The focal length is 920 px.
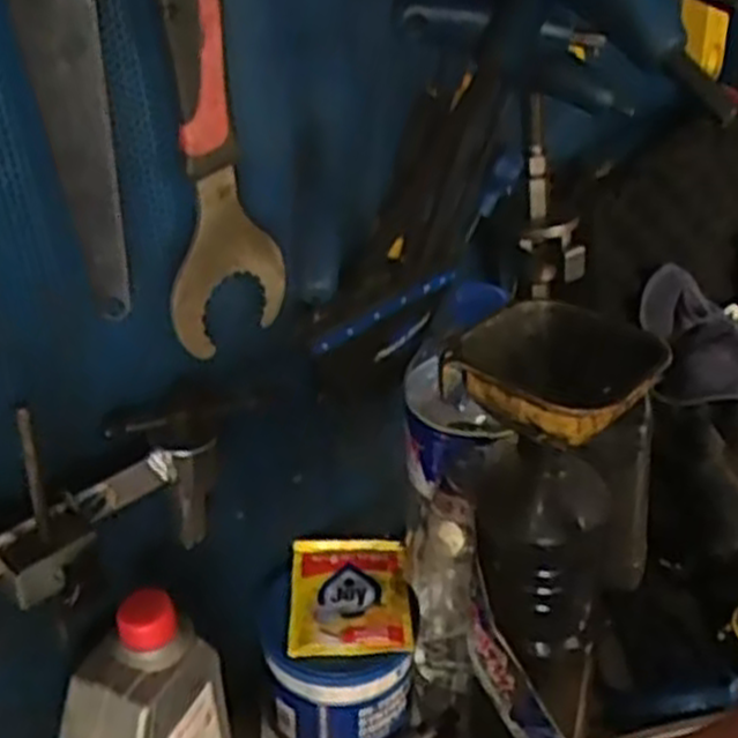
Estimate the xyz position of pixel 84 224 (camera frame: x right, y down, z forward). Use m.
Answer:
(-0.130, -0.067, 0.425)

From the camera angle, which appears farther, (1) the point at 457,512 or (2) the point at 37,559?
(1) the point at 457,512

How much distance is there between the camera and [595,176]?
2.301 feet

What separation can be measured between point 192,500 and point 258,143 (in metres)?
0.20

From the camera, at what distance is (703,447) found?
2.335 ft

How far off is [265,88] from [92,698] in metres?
0.33

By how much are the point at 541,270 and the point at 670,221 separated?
0.24 meters

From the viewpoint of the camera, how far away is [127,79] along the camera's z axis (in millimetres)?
446

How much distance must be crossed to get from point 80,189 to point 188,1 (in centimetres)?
10.0

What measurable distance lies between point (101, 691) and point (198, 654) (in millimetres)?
53

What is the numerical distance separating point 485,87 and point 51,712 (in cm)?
43.0

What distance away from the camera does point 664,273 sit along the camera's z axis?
777 mm

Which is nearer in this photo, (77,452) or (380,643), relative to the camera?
(77,452)

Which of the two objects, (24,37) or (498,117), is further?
(498,117)

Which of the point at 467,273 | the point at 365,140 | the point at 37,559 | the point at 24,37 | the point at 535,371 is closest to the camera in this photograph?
the point at 24,37

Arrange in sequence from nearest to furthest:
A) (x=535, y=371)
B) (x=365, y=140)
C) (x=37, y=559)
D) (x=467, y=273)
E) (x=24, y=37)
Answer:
(x=24, y=37) < (x=37, y=559) < (x=535, y=371) < (x=365, y=140) < (x=467, y=273)

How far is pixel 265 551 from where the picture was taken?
2.074 ft

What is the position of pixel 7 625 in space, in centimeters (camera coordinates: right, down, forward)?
(-18.5, 13.1, 48.1)

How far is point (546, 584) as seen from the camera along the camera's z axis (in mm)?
495

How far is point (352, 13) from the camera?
50.2cm

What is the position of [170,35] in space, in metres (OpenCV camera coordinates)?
(-0.092, -0.155, 0.427)

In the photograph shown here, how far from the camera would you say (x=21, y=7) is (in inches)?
14.49

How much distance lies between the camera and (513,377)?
1.601 ft
